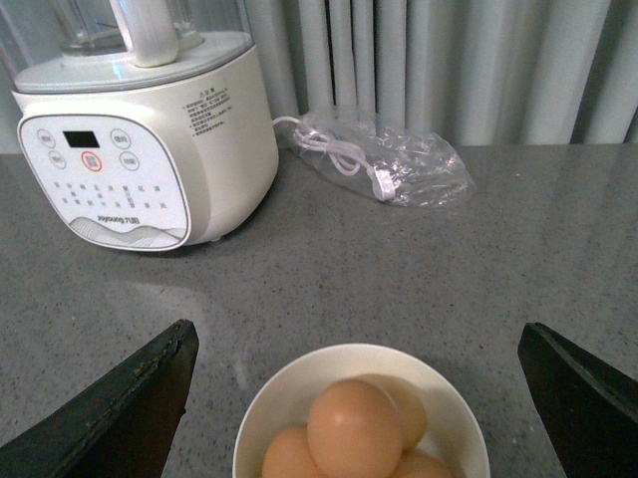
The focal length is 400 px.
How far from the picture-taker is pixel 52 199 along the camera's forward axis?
36.9 centimetres

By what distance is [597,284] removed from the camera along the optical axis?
12.66 inches

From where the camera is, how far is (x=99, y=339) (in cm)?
32.2

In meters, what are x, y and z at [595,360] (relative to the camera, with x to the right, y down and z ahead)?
(0.058, 0.025, 0.083)

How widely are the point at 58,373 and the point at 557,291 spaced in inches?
15.61

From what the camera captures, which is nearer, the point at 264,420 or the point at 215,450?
the point at 264,420

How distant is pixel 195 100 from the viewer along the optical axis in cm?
31.5

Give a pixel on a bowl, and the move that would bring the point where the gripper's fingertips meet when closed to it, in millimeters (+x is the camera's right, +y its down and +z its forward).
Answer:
(290, 373), offset (-24, 51, 125)

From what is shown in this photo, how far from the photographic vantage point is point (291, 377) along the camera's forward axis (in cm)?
22.6

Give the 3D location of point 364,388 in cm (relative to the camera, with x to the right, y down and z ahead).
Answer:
(1.9, 6.3, 17.3)

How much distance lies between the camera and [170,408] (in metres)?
0.086

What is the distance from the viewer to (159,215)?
34.9 cm

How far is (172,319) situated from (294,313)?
0.339ft

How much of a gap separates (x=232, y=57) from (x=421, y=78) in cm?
26.0

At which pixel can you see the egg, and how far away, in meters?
(354,429), 0.163 meters

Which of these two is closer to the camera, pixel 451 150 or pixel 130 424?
pixel 130 424

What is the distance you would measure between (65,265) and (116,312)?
11.4 centimetres

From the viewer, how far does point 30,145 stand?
33.4 cm

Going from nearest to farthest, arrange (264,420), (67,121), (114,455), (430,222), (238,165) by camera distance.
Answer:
1. (114,455)
2. (264,420)
3. (67,121)
4. (238,165)
5. (430,222)
